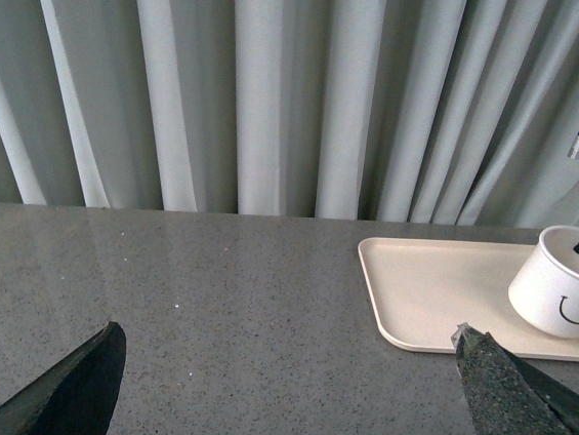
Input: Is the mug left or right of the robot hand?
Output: right
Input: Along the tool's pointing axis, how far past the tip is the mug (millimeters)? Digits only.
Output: 256
